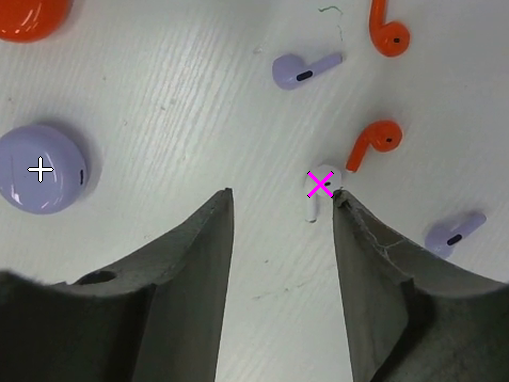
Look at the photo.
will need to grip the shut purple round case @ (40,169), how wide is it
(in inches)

1.9

